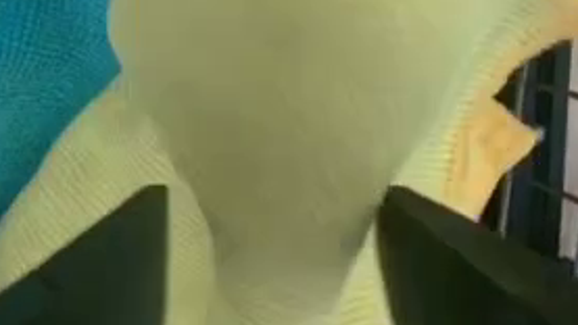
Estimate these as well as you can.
In this photo, does the yellow towel at (x=311, y=7) lie less than 5 cm from the point the shot was taken from? Reply YES or NO.
NO.

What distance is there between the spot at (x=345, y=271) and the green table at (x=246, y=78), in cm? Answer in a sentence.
I don't see the green table anywhere in the frame.

